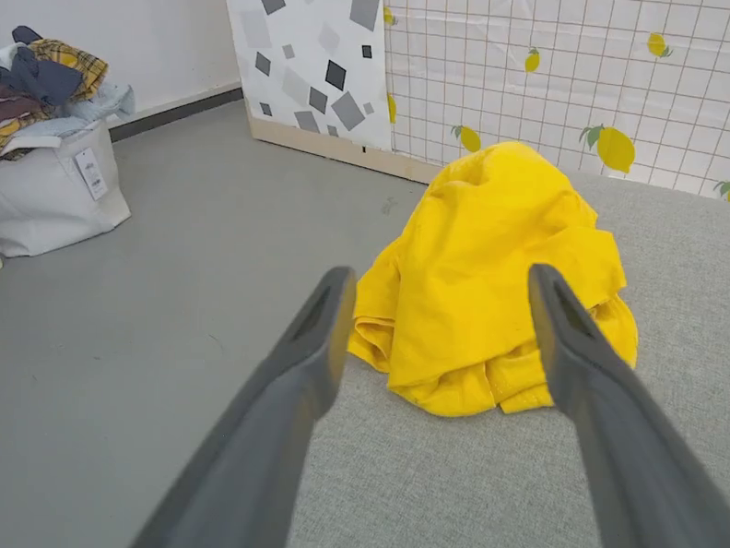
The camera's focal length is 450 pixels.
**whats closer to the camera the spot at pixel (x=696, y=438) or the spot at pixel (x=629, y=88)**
The spot at pixel (x=696, y=438)

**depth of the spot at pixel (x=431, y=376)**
Roughly 24.6 centimeters

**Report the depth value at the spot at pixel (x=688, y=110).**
Roughly 76.5 centimeters

